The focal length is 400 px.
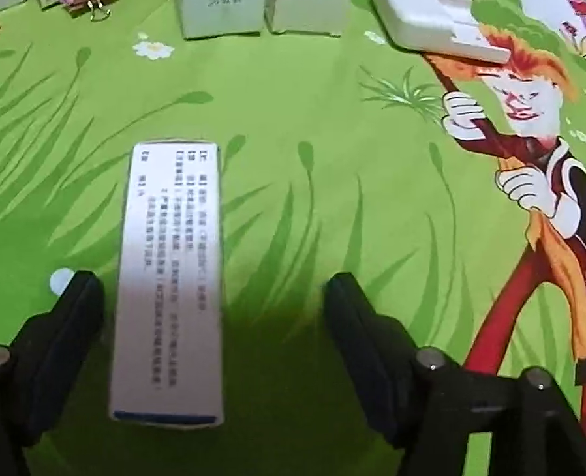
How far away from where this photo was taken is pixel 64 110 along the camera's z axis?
0.486 feet

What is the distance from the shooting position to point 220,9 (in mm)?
169

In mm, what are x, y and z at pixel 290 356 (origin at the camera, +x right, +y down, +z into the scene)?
(0, 37, 121)

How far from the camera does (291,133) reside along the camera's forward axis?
0.161 m

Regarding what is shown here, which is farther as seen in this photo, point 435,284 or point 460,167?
point 460,167

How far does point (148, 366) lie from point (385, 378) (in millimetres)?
55

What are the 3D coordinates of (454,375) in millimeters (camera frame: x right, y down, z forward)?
(35, 30, 77)

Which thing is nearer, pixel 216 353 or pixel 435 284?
pixel 216 353

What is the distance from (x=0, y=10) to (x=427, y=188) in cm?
27.8

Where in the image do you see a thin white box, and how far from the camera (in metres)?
(170, 281), 0.101 metres

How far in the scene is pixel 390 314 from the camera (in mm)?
132

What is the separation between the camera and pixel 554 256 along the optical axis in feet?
0.509

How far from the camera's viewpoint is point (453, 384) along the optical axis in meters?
0.075

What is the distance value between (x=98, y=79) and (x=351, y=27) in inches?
5.71

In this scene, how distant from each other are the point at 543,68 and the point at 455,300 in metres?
0.196

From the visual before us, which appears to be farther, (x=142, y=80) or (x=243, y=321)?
(x=142, y=80)

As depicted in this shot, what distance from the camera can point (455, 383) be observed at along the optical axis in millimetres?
75

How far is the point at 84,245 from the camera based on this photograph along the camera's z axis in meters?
0.123
